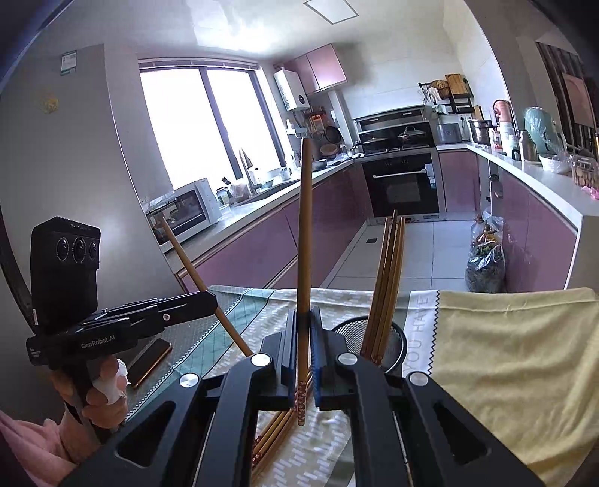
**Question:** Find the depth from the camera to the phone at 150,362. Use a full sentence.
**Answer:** In camera coordinates, the phone at 150,362 has a depth of 0.40 meters.

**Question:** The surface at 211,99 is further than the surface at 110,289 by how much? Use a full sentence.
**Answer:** From the viewpoint, the surface at 211,99 is farther than the surface at 110,289 by approximately 1.08 meters.

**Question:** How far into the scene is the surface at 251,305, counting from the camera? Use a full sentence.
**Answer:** The picture puts the surface at 251,305 at a depth of 0.51 meters.

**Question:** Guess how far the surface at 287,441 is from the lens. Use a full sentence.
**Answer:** From the viewpoint of this photo, the surface at 287,441 is 0.21 meters away.

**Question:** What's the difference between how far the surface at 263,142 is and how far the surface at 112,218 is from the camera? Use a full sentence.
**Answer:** The distance from the camera to the surface at 263,142 exceeds that to the surface at 112,218 by 1.73 meters.

